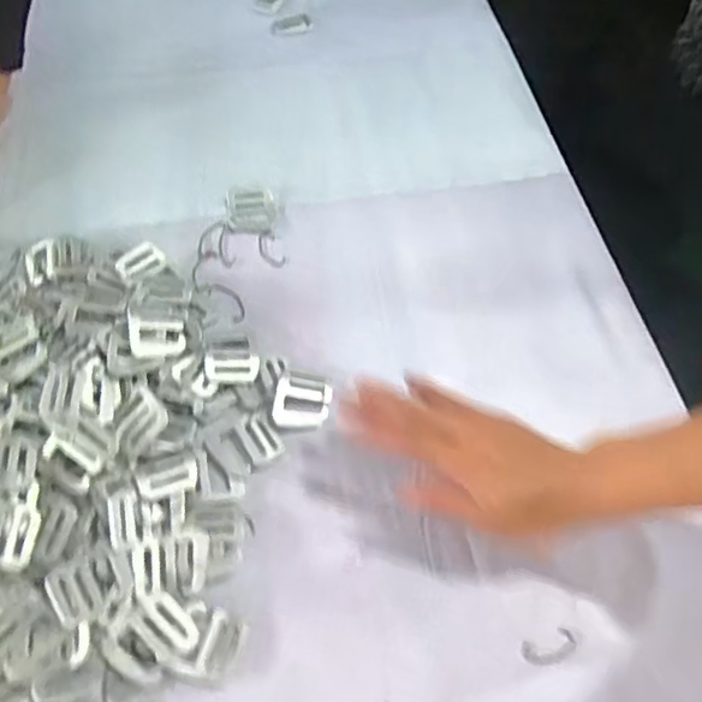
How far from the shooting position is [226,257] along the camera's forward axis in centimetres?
54.1

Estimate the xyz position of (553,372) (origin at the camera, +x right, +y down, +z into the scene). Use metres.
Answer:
(0.151, 0.016, 0.498)

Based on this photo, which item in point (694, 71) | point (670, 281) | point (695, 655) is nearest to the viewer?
point (695, 655)

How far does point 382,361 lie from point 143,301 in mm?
182

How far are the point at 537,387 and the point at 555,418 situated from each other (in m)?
0.026

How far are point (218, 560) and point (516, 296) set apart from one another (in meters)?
0.300

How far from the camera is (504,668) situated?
15.40 inches

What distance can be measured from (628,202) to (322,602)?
1397 millimetres

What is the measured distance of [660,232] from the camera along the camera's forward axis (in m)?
1.543

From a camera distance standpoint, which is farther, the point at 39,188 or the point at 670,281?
the point at 670,281

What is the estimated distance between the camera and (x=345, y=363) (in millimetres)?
500

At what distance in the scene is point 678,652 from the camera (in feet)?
1.302

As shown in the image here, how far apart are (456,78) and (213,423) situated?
1.416 ft

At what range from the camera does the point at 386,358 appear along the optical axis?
1.658 feet

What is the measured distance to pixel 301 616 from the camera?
15.89 inches

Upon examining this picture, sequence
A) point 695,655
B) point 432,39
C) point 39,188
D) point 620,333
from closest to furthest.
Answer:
point 695,655 → point 620,333 → point 39,188 → point 432,39

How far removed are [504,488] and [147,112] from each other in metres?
0.480

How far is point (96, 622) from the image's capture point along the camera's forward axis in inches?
15.18

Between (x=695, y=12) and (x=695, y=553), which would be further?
(x=695, y=12)

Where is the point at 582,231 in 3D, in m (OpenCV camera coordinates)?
(0.195, -0.101, 0.564)

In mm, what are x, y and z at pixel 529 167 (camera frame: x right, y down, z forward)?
(161, -165, 604)

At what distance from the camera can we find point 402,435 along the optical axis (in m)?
0.404
